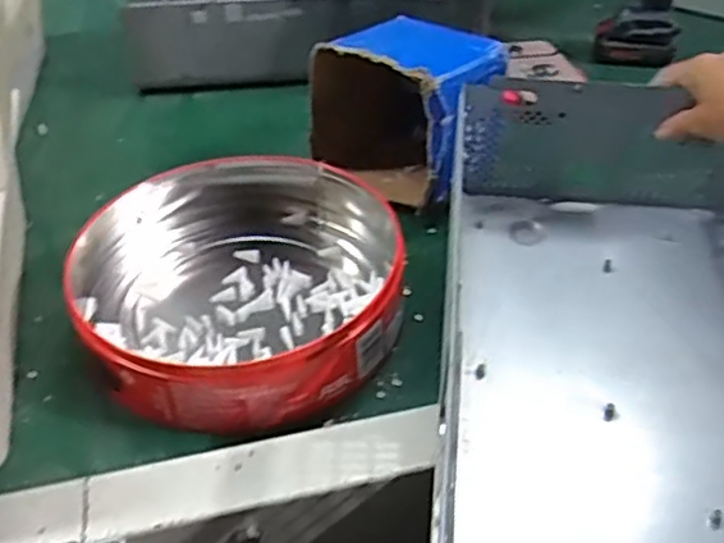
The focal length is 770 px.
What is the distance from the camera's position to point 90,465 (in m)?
0.494

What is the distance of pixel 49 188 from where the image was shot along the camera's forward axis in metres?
0.742

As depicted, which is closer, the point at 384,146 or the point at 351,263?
the point at 351,263

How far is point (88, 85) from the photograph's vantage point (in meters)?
0.921

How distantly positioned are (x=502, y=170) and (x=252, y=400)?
292 millimetres

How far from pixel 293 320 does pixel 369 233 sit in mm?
116

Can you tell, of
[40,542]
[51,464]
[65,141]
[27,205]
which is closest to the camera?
[40,542]

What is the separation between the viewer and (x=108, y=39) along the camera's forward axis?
1.031 m

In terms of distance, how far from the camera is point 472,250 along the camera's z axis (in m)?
0.608

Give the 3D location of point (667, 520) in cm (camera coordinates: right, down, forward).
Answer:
(18.1, 14.8, 45.9)

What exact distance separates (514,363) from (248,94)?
50.3cm

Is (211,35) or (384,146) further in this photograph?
(211,35)

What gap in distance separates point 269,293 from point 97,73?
0.505 meters

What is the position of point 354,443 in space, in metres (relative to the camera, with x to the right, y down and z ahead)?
(-0.004, 0.109, 0.490)

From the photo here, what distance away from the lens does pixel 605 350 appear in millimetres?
534

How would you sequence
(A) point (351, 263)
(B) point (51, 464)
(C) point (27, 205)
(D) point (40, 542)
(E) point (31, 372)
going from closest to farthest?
(D) point (40, 542) → (B) point (51, 464) → (E) point (31, 372) → (A) point (351, 263) → (C) point (27, 205)

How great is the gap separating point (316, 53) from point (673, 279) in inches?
13.93

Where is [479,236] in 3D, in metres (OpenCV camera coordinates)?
(0.094, -0.028, 0.621)

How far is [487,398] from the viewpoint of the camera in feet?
1.702

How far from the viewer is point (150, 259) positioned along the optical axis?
0.638 meters

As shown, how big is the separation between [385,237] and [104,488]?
310mm

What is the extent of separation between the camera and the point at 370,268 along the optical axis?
622mm
